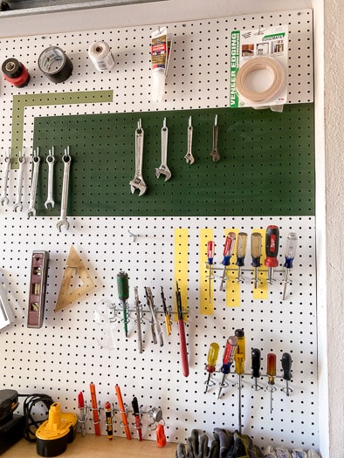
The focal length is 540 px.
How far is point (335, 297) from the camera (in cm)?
137.8
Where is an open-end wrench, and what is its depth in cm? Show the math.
Location: (65, 191)
Endpoints: (60, 231), (67, 146)
Span in pixels = sqrt((67 - 60)^2 + (231 - 146)^2) = 85 px
True span: about 26.3 cm
Depth = focal length * true span / span in pixels = 540 * 26.3 / 85 = 167.1 cm
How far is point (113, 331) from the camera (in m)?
1.641
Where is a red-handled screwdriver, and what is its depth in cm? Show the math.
Location: (227, 360)
Endpoints: (218, 398), (233, 336)
Span in pixels = sqrt((233 - 218)^2 + (398 - 336)^2) = 64 px
True span: about 17.7 cm
Depth = focal length * true span / span in pixels = 540 * 17.7 / 64 = 149.3 cm
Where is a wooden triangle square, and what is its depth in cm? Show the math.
Location: (71, 279)
Endpoints: (67, 305), (73, 246)
Span in pixels = sqrt((73 - 67)^2 + (305 - 246)^2) = 59 px
True span: about 18.4 cm
Depth = focal length * true span / span in pixels = 540 * 18.4 / 59 = 168.4 cm
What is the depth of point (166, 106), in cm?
164.8
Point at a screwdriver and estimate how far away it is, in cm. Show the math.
Location: (239, 365)
Endpoints: (240, 329), (240, 434)
Span in pixels = 434 - 329 = 105 px
True span: about 29.4 cm
Depth = focal length * true span / span in pixels = 540 * 29.4 / 105 = 151.2 cm
